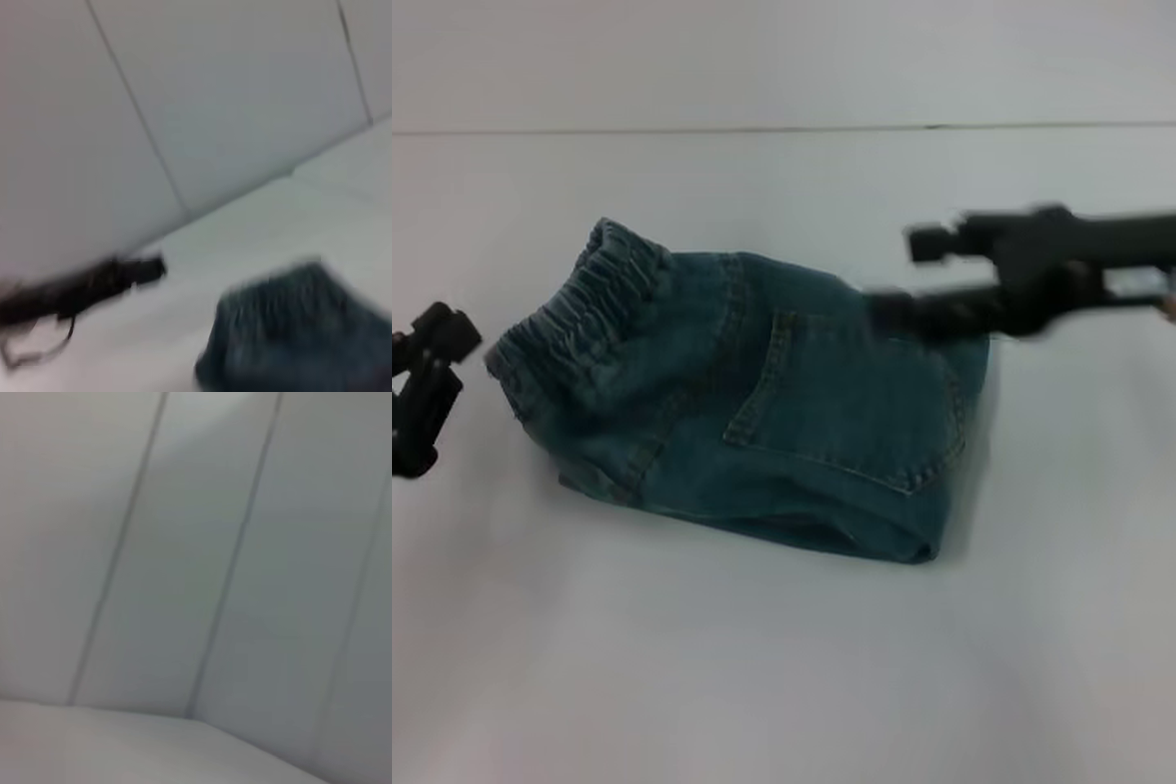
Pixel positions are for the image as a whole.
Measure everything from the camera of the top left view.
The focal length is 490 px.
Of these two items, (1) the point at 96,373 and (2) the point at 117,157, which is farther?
(2) the point at 117,157

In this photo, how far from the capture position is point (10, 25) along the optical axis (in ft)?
2.286

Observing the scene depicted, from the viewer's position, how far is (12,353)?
684 millimetres

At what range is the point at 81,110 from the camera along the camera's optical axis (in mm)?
757

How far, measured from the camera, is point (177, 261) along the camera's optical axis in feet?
2.436

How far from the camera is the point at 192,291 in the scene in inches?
25.31

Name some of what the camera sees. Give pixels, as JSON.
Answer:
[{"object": "shorts", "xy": [322, 335]}]

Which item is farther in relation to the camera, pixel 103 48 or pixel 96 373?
pixel 103 48

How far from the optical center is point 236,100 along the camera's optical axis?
83.2cm

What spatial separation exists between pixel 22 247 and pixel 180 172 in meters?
0.272

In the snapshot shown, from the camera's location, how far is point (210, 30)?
0.787 metres

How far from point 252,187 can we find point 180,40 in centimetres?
28.2

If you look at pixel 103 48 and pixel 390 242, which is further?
pixel 103 48

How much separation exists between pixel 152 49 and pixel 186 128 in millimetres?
135

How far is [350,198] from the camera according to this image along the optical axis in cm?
69.4

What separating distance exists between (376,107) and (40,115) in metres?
0.590

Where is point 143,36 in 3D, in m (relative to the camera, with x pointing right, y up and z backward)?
(-0.078, 0.242, -0.757)

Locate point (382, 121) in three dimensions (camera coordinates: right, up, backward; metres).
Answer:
(0.352, 0.141, -0.923)
